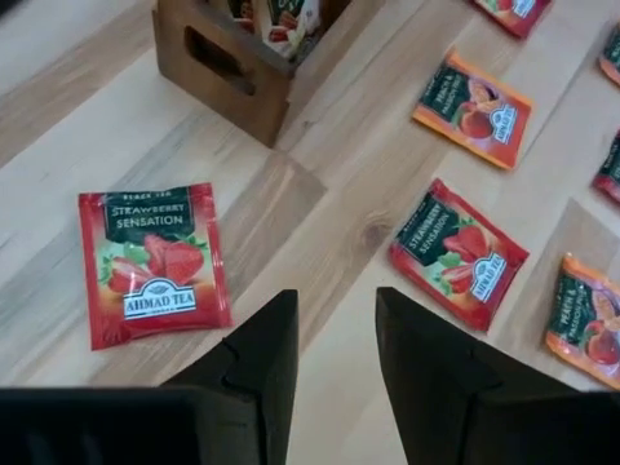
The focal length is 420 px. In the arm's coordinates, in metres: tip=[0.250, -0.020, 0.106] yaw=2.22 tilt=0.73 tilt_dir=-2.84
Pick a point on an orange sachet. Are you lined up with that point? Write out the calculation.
Orange sachet: at (470, 109)
Where the gripper would land, going straight down: (257, 342)
Offset right in the image ≈ 0.134 m
Offset up in the image ≈ 0.152 m
Image right, in the arm's axes = (cos(yaw), sin(yaw)) = (cos(2.22), sin(2.22)) = (-0.605, 0.797)
Image up, in the arm's axes = (-sin(yaw), cos(yaw)) = (-0.797, -0.605)
Move = offset right · image right + offset up · image up = 0.134 · (-0.605, 0.797) + 0.152 · (-0.797, -0.605) = (-0.202, 0.015) m
New position = tip + move = (0.250, -0.020) + (-0.202, 0.015) = (0.048, -0.005) m
Length of the move = √((-0.202)² + 0.015²) = 0.203 m
Lined up (within 0.02 m)? 0.203 ≥ 0.02, so no
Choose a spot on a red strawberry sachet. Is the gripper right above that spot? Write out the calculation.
Red strawberry sachet: at (154, 271)
Where the gripper would land, going straight down: (257, 342)
Offset right in the image ≈ -0.053 m
Offset up in the image ≈ 0.031 m
Image right, in the arm's axes = (cos(yaw), sin(yaw)) = (cos(2.22), sin(2.22)) = (-0.605, 0.797)
Image up, in the arm's axes = (-sin(yaw), cos(yaw)) = (-0.797, -0.605)
Move = offset right · image right + offset up · image up = -0.053 · (-0.605, 0.797) + 0.031 · (-0.797, -0.605) = (0.007, -0.061) m
New position = tip + move = (0.250, -0.020) + (0.007, -0.061) = (0.257, -0.081) m
Length of the move = √(0.007² + (-0.061)²) = 0.061 m
Lined up (within 0.02 m)? 0.061 ≥ 0.02, so no
